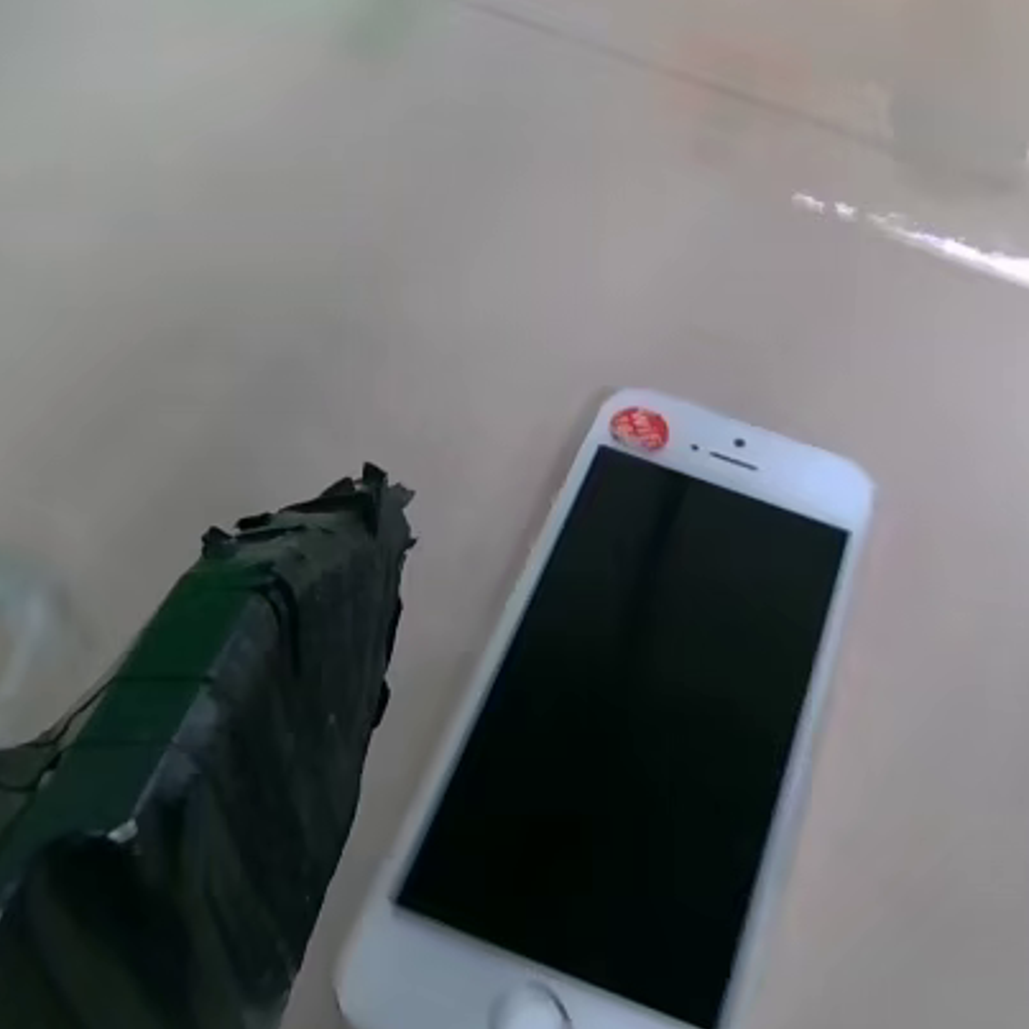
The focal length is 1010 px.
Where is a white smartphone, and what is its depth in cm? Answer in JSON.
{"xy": [583, 920], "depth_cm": 14.3}
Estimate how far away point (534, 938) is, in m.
0.141
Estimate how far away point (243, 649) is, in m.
0.067
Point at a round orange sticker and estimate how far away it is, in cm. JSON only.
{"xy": [639, 427], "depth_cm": 19.4}
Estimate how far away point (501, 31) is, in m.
0.265
